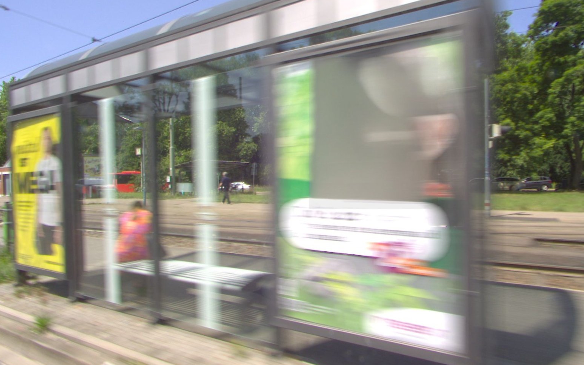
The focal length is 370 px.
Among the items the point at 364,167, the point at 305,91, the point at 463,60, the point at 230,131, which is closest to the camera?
the point at 463,60

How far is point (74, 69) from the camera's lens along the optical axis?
411 centimetres

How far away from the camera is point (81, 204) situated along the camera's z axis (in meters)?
4.27

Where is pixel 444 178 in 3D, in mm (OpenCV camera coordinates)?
(843, -23, 2003)

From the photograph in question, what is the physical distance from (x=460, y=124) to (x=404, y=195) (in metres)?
0.49

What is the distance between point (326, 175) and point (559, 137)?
32167 millimetres

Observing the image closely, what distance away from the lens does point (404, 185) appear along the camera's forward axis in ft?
7.07

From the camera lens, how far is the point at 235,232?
10570 mm

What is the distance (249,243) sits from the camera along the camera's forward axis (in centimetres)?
913

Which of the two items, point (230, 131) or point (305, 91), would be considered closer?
point (305, 91)

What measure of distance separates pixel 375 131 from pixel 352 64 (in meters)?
0.44

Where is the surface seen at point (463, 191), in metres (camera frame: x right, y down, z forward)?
(0.92, 0.04, 1.94)

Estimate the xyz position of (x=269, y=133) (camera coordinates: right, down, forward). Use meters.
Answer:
(-0.15, -0.33, 2.64)

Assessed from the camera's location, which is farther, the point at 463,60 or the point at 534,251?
the point at 534,251

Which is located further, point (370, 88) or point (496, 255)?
point (496, 255)

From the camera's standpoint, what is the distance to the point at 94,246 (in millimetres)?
7868

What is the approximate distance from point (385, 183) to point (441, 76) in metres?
0.66

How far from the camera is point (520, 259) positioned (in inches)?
258

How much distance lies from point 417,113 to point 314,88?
0.72 m

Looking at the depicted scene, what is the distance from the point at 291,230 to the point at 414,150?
974mm

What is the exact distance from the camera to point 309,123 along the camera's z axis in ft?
8.25

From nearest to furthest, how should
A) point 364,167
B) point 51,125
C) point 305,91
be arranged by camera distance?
point 364,167 → point 305,91 → point 51,125

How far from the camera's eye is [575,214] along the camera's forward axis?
40.7 ft
